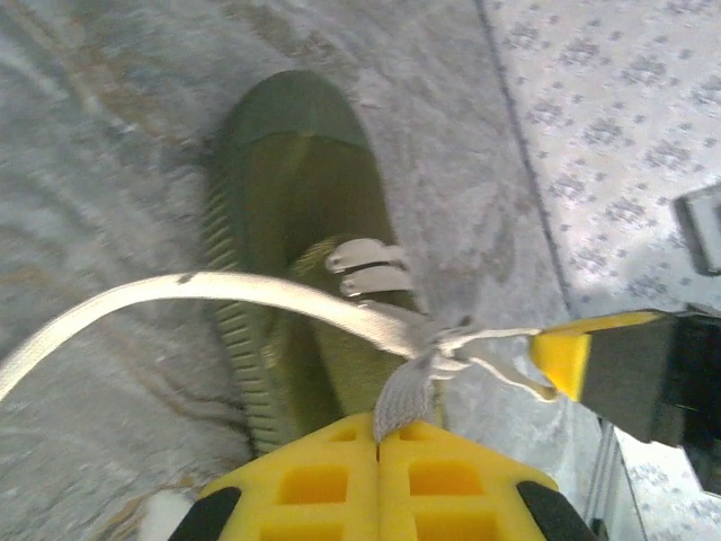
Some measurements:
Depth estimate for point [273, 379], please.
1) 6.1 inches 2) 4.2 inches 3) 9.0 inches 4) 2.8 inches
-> 1) 6.1 inches
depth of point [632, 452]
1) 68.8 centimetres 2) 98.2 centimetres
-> 1) 68.8 centimetres
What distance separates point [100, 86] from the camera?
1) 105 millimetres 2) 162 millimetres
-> 2) 162 millimetres
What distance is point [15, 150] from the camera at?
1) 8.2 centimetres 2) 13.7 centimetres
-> 2) 13.7 centimetres
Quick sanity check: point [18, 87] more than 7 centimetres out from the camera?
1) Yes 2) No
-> 1) Yes
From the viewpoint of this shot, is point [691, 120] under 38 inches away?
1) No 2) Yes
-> 2) Yes
